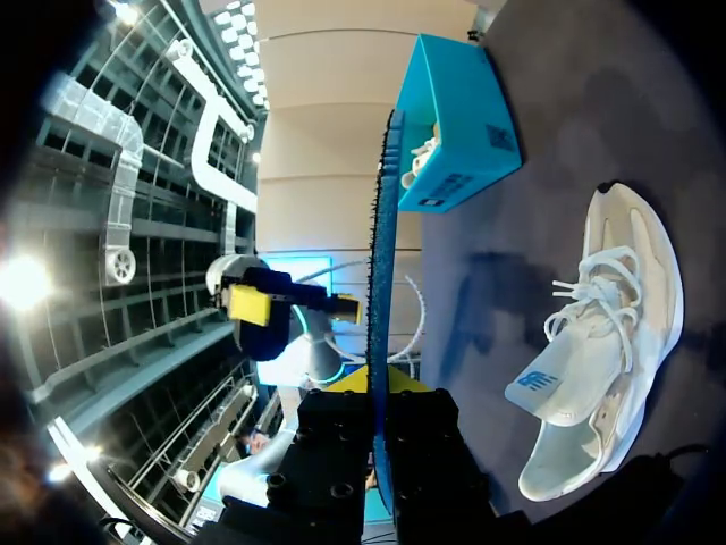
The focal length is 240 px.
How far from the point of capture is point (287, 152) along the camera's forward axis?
5.841ft

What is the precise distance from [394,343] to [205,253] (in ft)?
19.812

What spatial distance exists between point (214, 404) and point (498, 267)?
7.917 metres

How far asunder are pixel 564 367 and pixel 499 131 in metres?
0.340

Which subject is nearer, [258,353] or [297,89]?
[258,353]

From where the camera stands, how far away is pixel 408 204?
22.19 inches

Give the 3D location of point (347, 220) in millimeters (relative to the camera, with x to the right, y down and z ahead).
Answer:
(-260, -484, 1928)

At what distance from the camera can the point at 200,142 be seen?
3.177m

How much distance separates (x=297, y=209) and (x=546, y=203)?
6.251 ft

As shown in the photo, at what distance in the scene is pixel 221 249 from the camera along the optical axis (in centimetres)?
523.4

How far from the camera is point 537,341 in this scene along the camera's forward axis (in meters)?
0.284

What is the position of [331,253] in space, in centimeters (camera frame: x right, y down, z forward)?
(-38.8, -21.1, 193.3)

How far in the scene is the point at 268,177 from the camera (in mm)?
1788

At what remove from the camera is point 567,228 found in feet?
0.731

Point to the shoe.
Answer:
(606, 341)

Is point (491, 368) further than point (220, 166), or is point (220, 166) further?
point (220, 166)

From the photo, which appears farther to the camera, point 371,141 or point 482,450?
point 371,141

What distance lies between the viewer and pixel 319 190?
6.116ft

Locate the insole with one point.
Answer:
(379, 261)
